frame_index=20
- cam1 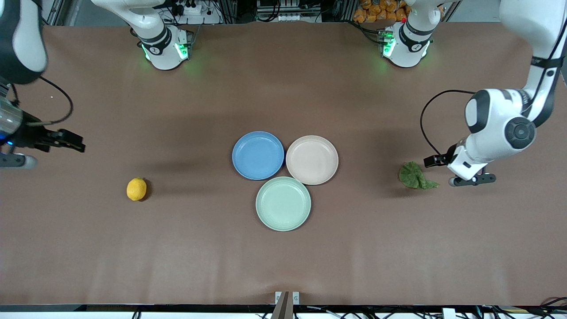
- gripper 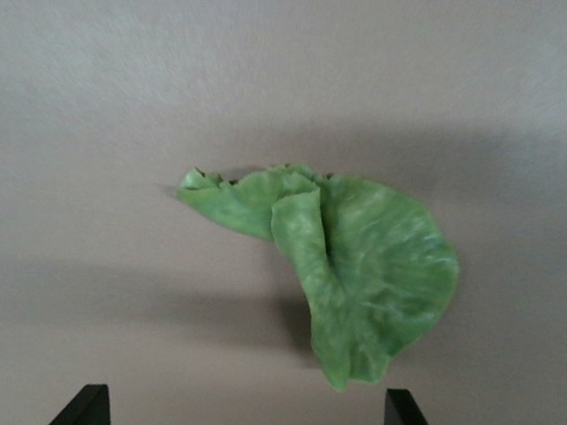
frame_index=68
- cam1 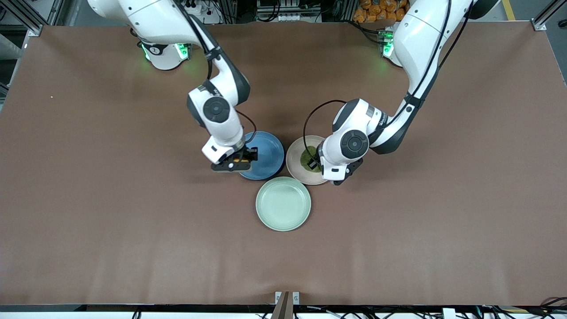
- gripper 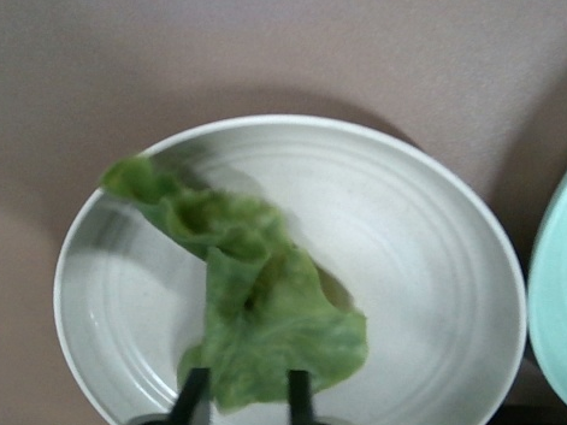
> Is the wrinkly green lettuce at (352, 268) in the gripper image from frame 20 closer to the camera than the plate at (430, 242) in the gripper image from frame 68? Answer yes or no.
no
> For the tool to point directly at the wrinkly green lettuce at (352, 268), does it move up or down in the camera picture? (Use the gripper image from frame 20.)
up
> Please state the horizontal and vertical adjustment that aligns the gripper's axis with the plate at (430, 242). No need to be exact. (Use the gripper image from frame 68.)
right 7 cm; up 6 cm
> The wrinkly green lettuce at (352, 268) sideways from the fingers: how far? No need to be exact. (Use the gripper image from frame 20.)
right 5 cm
